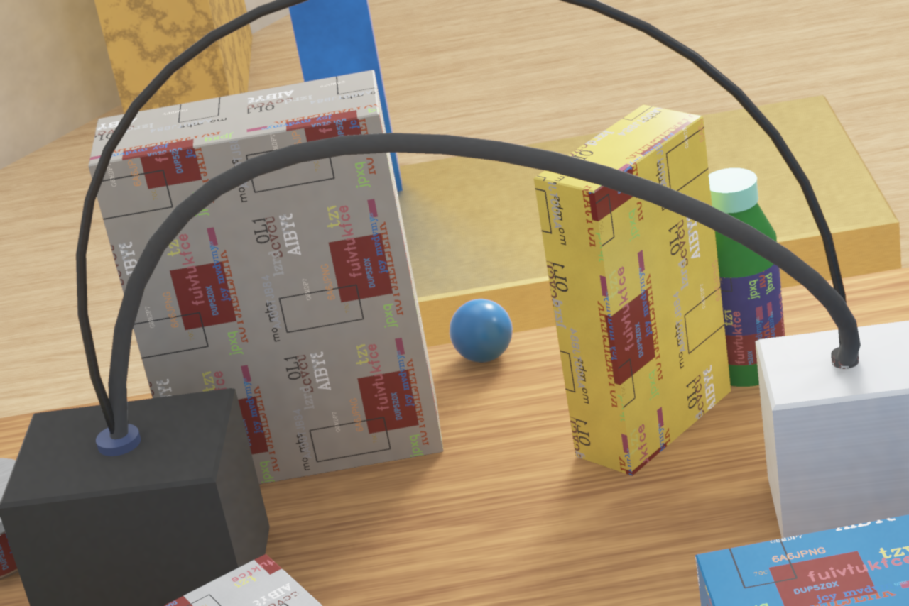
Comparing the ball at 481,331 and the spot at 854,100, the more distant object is the spot at 854,100.
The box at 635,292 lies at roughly 103cm from the camera.
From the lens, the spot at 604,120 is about 341cm away.
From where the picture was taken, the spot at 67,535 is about 97cm away.
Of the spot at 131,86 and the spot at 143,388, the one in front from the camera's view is the spot at 143,388.
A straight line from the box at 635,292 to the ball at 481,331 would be 17cm long.
